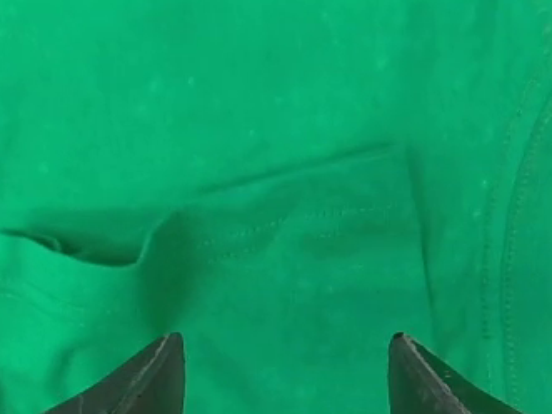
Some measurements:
Would the hand remain short of the green cloth at 279,114 following a 2 inches forward move along its axis? Write 1 for yes and 0 for no. 1
